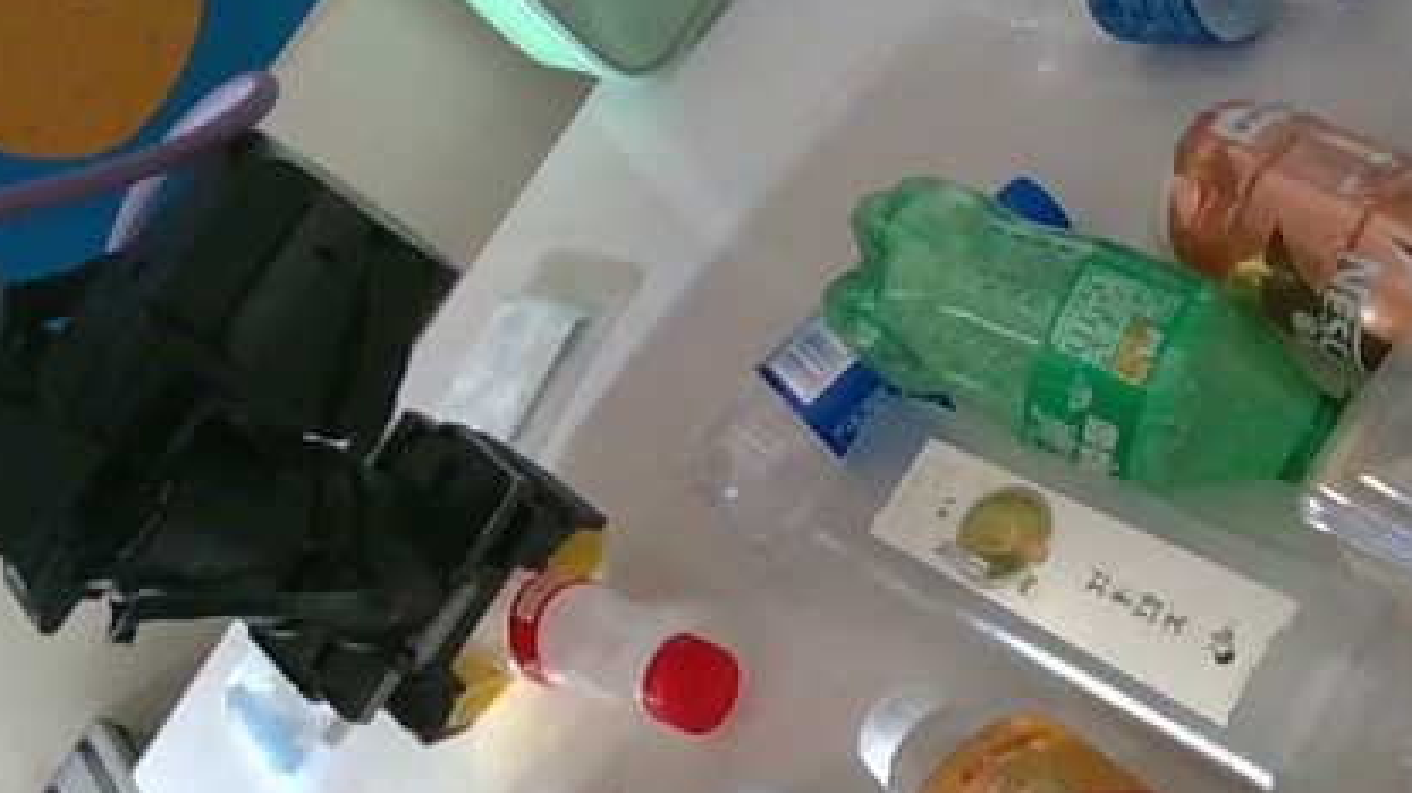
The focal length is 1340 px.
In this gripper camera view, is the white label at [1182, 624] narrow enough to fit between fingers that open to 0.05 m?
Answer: Yes
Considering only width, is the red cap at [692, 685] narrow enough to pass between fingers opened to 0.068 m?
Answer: Yes
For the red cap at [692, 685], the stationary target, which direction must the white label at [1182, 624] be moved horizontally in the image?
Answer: left
